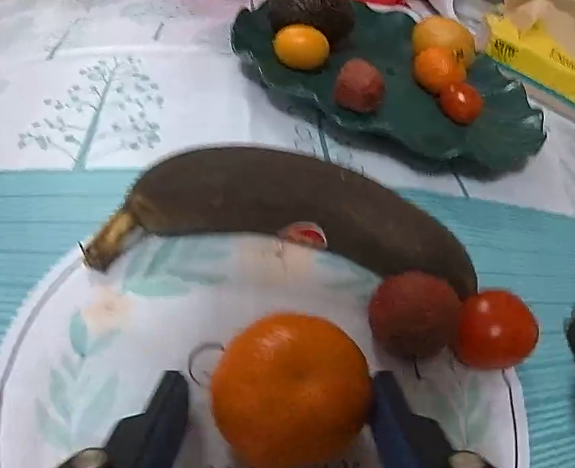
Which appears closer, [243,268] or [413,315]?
[413,315]

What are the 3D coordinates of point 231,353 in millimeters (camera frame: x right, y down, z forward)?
(-14, 30, 102)

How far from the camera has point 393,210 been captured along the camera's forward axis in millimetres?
155

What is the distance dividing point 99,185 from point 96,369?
0.301 feet

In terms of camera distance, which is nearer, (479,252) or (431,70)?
(479,252)

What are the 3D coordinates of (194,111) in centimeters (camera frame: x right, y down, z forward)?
(-5.3, -7.2, 23.0)

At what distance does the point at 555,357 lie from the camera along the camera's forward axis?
0.523ft

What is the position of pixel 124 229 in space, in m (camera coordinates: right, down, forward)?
(-0.062, -0.003, 0.150)

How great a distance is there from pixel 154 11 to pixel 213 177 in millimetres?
286

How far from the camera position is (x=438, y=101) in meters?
0.269

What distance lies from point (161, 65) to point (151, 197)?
0.519ft

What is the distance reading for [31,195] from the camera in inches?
6.68

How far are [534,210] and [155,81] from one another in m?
0.255

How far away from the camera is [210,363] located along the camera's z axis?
0.134 metres

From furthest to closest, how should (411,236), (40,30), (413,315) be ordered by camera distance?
(40,30)
(411,236)
(413,315)

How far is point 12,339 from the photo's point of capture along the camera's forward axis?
124mm

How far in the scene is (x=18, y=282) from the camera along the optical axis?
0.457ft

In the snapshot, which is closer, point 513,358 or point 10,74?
point 513,358

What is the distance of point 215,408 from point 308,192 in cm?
8.7

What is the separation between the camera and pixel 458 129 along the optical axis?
0.262m

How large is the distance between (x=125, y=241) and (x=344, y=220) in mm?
84

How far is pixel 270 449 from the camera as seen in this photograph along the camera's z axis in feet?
0.307

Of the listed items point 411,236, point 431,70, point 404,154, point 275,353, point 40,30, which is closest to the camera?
point 275,353
